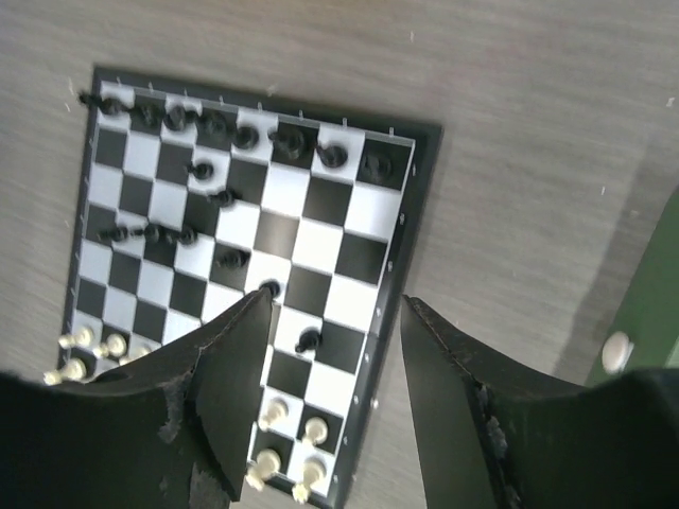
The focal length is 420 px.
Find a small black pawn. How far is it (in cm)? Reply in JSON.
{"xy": [204, 170], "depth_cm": 29.2}
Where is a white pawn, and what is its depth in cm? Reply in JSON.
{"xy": [267, 463], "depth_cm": 29.7}
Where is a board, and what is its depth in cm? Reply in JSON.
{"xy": [331, 232], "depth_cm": 27.7}
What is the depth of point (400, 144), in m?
0.26
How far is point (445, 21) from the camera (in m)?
0.26
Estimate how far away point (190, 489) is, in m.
0.08
